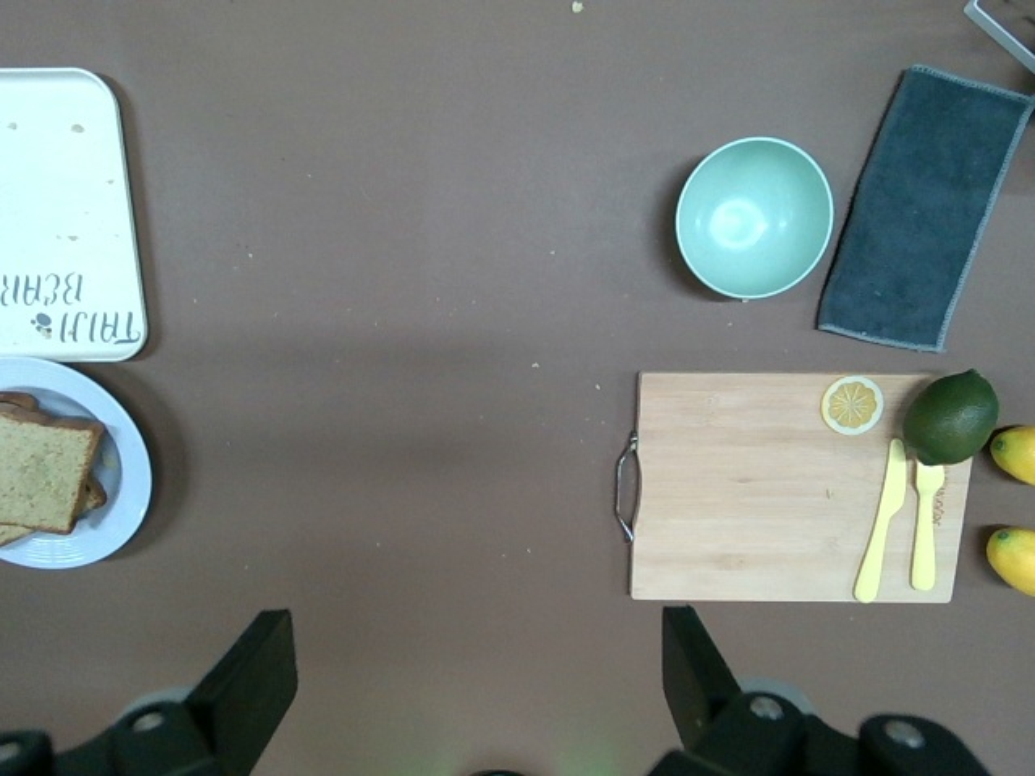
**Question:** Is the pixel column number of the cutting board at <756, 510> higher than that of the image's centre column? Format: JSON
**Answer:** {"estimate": "yes"}

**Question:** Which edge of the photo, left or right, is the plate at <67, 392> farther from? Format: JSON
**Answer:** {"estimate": "right"}

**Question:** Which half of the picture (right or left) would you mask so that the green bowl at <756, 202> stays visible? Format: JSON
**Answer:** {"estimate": "left"}

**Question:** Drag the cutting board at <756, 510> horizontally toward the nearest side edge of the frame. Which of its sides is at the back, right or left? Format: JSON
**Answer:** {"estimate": "left"}

